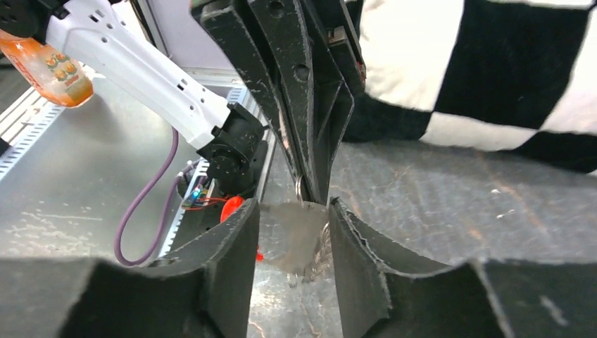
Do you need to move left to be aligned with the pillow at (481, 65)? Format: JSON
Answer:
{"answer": false}
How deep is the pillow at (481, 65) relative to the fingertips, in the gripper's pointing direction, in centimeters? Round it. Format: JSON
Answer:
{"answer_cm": 28}
